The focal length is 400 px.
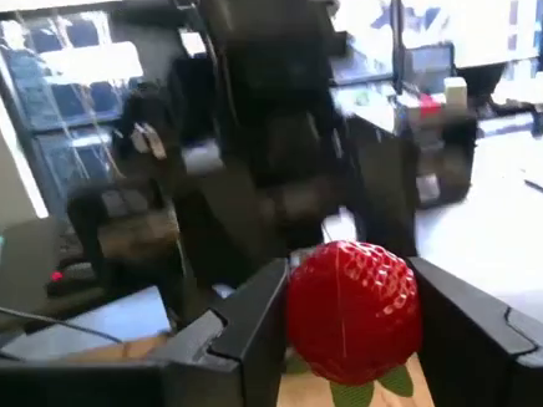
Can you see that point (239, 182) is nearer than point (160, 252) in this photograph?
Yes

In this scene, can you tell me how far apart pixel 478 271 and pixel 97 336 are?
6.826ft

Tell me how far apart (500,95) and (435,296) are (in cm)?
294.0

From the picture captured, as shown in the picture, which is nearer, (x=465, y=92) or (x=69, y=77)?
(x=465, y=92)

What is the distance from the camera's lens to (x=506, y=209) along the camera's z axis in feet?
9.297

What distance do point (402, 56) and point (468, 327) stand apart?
3905mm

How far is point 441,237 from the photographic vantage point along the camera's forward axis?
2.641 m

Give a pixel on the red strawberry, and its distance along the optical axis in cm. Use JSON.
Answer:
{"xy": [354, 309], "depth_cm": 8.1}

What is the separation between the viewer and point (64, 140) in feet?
11.724

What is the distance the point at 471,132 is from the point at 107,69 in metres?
3.725

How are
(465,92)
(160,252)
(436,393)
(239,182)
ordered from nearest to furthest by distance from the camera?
(436,393) → (239,182) → (160,252) → (465,92)

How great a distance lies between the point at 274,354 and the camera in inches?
3.22

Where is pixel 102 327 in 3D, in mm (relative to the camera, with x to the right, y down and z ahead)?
(-345, 257, 870)

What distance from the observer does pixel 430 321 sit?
0.083 metres

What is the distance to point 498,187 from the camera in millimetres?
3217

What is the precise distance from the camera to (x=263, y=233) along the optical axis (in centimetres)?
16.4

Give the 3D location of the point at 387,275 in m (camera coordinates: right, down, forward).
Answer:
(0.025, 0.015, 0.084)

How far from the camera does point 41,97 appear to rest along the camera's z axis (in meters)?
3.452
